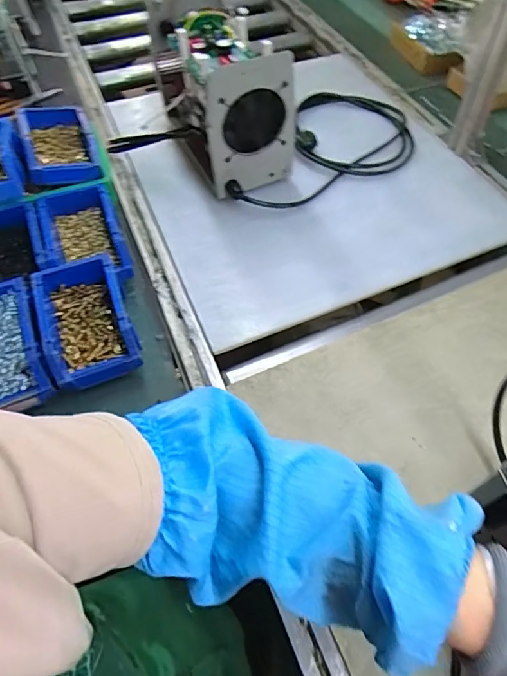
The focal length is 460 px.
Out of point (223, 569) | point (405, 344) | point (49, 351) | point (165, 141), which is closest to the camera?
point (223, 569)

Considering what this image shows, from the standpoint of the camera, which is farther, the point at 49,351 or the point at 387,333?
the point at 387,333

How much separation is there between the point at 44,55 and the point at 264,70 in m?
0.739

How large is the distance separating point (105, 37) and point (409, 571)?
162.8 cm

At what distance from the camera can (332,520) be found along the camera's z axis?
26.6 cm

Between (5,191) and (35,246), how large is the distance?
129 millimetres

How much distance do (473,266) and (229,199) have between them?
0.442m

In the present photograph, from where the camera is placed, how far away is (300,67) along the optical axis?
3.548 ft

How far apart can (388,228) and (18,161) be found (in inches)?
23.94

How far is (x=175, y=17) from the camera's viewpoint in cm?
76.4

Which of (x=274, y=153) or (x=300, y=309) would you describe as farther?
(x=274, y=153)

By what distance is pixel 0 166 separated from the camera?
0.716 m

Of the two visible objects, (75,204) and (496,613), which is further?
(75,204)

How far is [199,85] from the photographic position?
744 mm

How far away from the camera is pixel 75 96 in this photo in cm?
101.0

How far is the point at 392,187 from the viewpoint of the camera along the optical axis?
32.40 inches

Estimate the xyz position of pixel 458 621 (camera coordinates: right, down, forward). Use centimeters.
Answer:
(10.8, 14.8, 24.3)

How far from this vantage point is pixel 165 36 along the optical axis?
0.818 metres

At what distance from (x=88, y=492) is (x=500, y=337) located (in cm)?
61.0

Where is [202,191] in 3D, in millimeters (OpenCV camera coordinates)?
(-92, -276, 849)

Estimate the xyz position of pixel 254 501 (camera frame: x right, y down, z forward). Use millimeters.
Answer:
(2, 96, 282)

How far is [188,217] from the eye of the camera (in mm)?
813

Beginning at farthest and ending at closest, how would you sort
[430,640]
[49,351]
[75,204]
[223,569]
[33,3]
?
[33,3] → [75,204] → [49,351] → [223,569] → [430,640]
